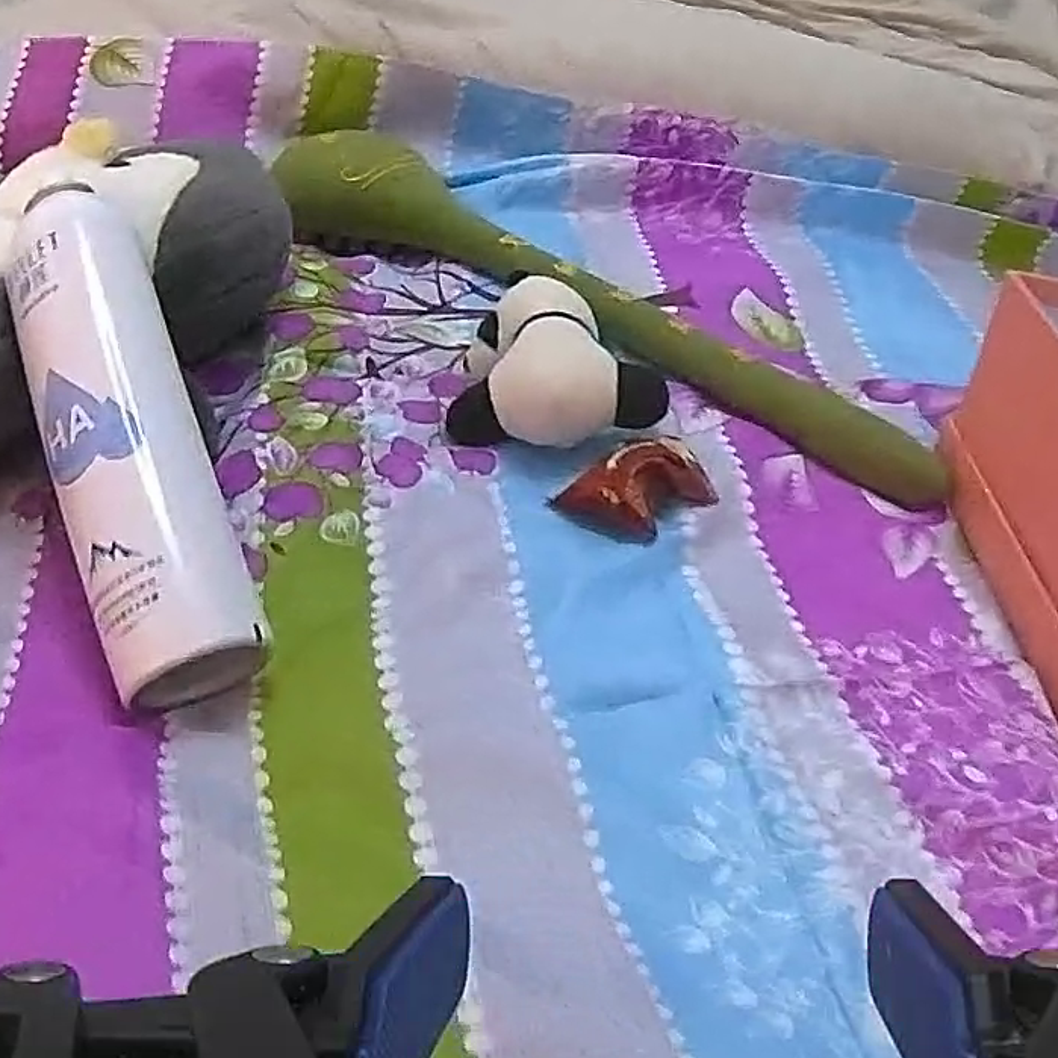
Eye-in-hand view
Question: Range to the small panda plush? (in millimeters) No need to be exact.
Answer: 501 millimetres

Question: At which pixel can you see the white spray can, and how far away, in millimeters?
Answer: (121,447), 375 millimetres

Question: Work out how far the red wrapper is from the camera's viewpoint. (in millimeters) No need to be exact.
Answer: 501 millimetres

